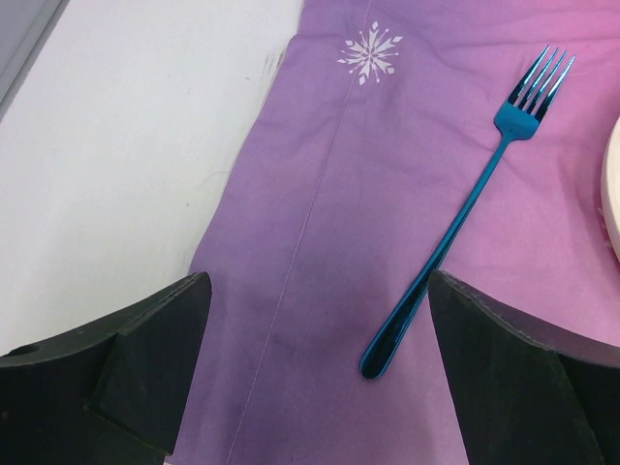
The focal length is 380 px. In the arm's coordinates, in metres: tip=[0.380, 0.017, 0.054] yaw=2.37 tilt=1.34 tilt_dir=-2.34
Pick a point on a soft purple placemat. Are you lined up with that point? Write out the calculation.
Soft purple placemat: pixel (320, 194)
Where the gripper would land if lowered straight down: (318, 307)
Offset right in the picture ~ 0.000 m
Offset up in the picture ~ 0.063 m
Picture right, in the arm's axes = (cos(yaw), sin(yaw)) = (cos(2.37), sin(2.37)) = (-0.717, 0.697)
Picture up, in the arm's axes = (-sin(yaw), cos(yaw)) = (-0.697, -0.717)
Move = offset right * picture right + offset up * picture up = 0.000 * (-0.717, 0.697) + 0.063 * (-0.697, -0.717) = (-0.044, -0.045) m
Target = tip + move = (0.380, 0.017) + (-0.044, -0.045) = (0.336, -0.028) m
Distance to move = sqrt((-0.044)**2 + (-0.045)**2) = 0.063 m
Lined up (within 0.02 m)? 0.063 >= 0.02, so no
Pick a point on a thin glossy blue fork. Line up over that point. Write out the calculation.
Thin glossy blue fork: pixel (518, 108)
Where the gripper would land if lowered straight down: (318, 307)
Offset right in the picture ~ 0.119 m
Offset up in the picture ~ 0.117 m
Picture right, in the arm's axes = (cos(yaw), sin(yaw)) = (cos(2.37), sin(2.37)) = (-0.717, 0.697)
Picture up, in the arm's axes = (-sin(yaw), cos(yaw)) = (-0.697, -0.717)
Move = offset right * picture right + offset up * picture up = 0.119 * (-0.717, 0.697) + 0.117 * (-0.697, -0.717) = (-0.167, -0.001) m
Target = tip + move = (0.380, 0.017) + (-0.167, -0.001) = (0.213, 0.016) m
Distance to move = sqrt((-0.167)**2 + (-0.001)**2) = 0.167 m
Lined up before moving (within 0.02 m)? 0.167 >= 0.02, so no
